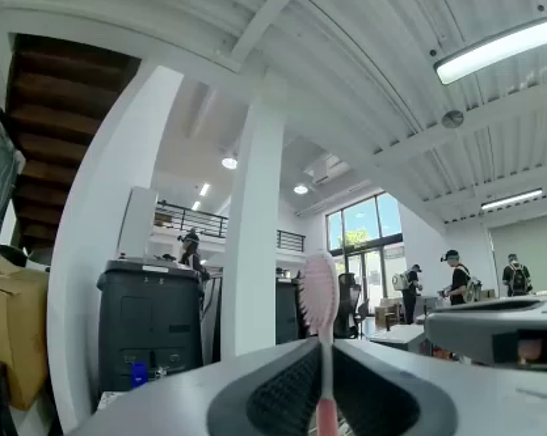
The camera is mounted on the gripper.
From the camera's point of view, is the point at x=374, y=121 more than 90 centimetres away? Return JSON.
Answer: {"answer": true}
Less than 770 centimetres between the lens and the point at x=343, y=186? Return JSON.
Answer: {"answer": true}
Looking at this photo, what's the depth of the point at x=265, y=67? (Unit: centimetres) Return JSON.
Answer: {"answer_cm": 151.1}
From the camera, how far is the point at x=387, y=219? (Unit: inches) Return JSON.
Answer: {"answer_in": 216.6}
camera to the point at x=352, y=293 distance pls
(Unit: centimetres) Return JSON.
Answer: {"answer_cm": 218.0}
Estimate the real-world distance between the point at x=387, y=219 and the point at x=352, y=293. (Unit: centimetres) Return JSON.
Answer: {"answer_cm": 431.3}
